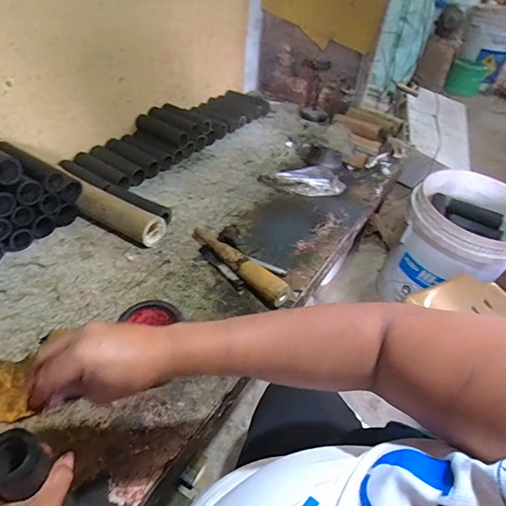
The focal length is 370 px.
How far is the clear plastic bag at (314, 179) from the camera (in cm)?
110.5
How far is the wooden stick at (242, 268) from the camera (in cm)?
79.7
